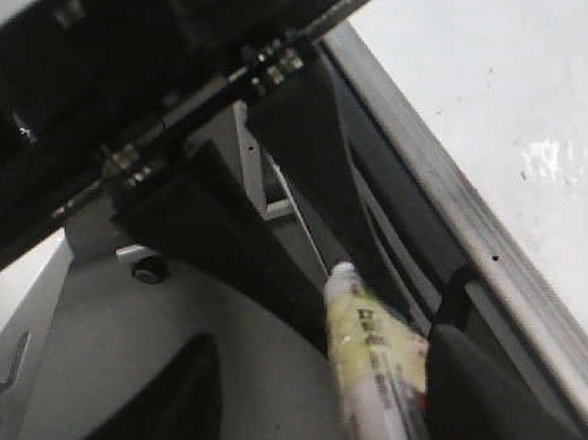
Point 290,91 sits 0.13 m from the camera.
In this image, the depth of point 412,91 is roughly 0.32 m.
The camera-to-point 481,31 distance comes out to 0.30 m.
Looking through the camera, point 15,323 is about 0.42 m away.
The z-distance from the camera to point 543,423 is 0.08 m.
